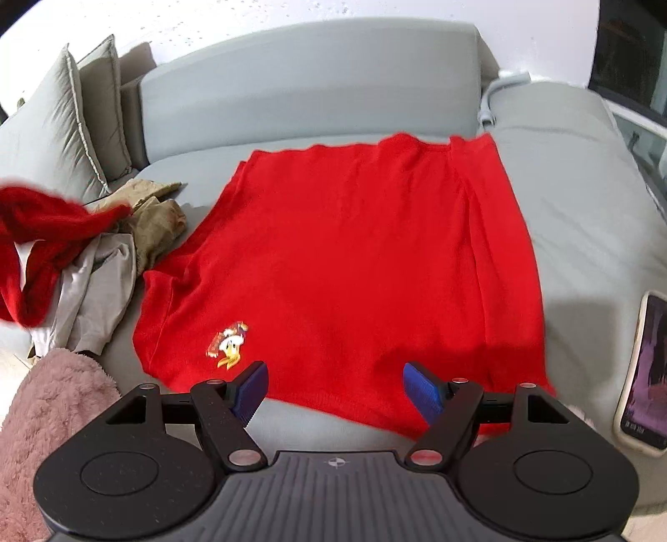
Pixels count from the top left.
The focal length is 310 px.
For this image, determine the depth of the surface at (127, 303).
The surface at (127, 303) sits about 34.8cm away.
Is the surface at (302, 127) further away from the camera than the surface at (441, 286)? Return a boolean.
True
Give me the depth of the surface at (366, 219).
That's 39.3cm.
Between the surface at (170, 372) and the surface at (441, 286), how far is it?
Somewhere around 28.6cm.
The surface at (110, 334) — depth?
Estimated at 31.9cm.
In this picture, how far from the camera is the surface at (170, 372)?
Its depth is about 26.5cm.
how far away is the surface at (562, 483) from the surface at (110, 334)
It's about 43.7cm.
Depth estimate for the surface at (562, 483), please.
Its depth is about 4.1cm.
